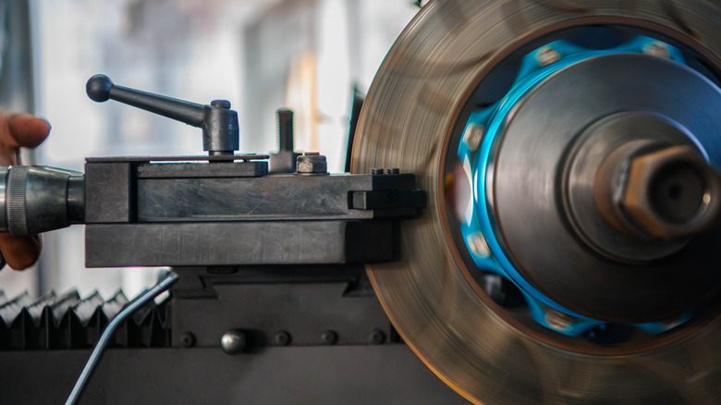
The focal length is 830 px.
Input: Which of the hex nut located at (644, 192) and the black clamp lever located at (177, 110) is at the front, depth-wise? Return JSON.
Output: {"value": "hex nut"}
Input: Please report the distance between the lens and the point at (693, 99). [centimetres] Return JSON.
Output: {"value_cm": 50}
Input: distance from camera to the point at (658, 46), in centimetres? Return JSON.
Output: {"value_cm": 54}
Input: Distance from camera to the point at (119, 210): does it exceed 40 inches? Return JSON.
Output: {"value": false}
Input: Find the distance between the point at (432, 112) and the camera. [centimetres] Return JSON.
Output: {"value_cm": 53}
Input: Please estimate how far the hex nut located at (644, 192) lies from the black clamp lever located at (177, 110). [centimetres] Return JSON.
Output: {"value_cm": 30}
